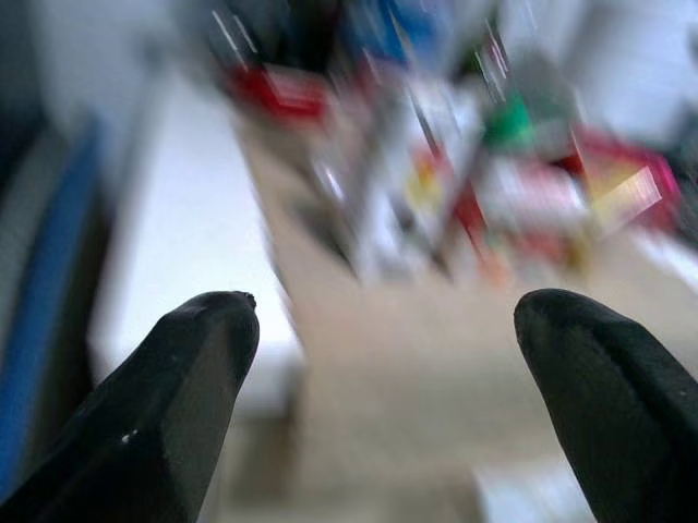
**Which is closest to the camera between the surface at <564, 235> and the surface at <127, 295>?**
Pretty sure it's the surface at <127, 295>.

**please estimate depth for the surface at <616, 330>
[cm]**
Depth: 7.2 centimeters.

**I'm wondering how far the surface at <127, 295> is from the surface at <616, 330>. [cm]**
Straight line: 17.3 centimeters.

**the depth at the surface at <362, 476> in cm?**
The depth is 20.2 centimeters.

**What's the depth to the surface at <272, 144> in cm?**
35.2 centimeters.

